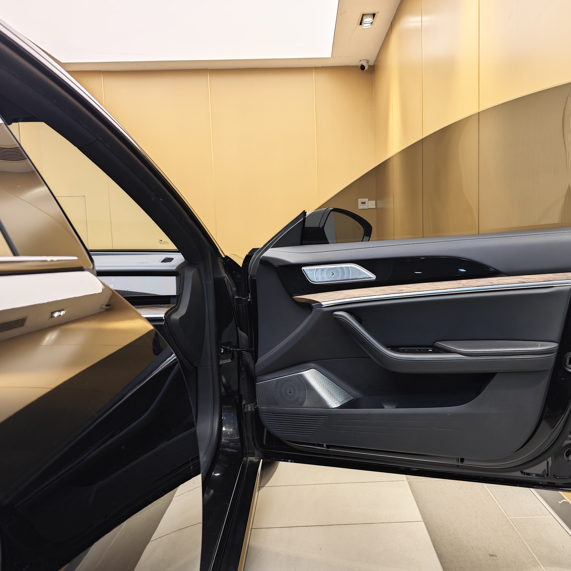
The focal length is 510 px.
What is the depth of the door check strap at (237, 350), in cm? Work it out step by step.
Endpoints: (219, 349), (254, 349)
True span ~ 11.4 cm
Span in pixels = 254 - 219 = 35 px
Depth = focal length * true span / span in pixels = 510 * 11.4 / 35 = 166.1 cm
